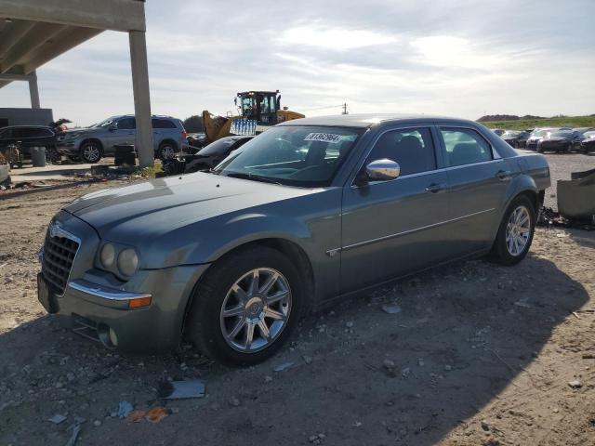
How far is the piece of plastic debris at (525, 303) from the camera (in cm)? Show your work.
Edges: (514, 302), (534, 305)
Physical size ≈ 17.3 cm
Apparent size = √((534 - 514)² + (305 - 302)²) = 20 px
Focal length ≈ 480 px
Depth = focal length × physical size / apparent size = 480 × 17.3 / 20 = 415.2 cm
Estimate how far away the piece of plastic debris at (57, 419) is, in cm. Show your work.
Edges: (48, 420), (66, 417)
Physical size ≈ 10.3 cm
Apparent size = √((66 - 48)² + (420 - 417)²) = 18 px
Depth = focal length × physical size / apparent size = 480 × 10.3 / 18 = 274.7 cm
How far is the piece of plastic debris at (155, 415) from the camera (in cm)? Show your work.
Edges: (146, 419), (166, 409)
Physical size ≈ 12.9 cm
Apparent size = √((166 - 146)² + (419 - 409)²) = 22 px
Depth = focal length × physical size / apparent size = 480 × 12.9 / 22 = 281.5 cm
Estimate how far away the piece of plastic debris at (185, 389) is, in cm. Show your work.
Edges: (165, 395), (205, 392)
Physical size ≈ 24.1 cm
Apparent size = √((205 - 165)² + (395 - 392)²) = 40 px
Depth = focal length × physical size / apparent size = 480 × 24.1 / 40 = 289.2 cm
